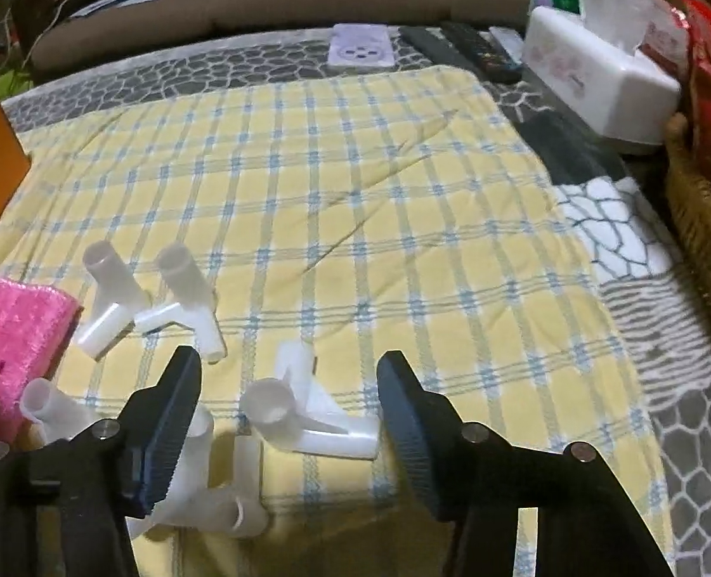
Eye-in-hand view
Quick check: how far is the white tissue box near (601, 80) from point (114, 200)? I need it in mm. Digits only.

430

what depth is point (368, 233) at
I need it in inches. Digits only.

9

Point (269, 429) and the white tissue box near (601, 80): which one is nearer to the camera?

point (269, 429)

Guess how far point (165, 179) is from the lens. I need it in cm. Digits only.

27

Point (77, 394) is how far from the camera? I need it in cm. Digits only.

17

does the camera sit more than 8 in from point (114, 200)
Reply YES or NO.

YES

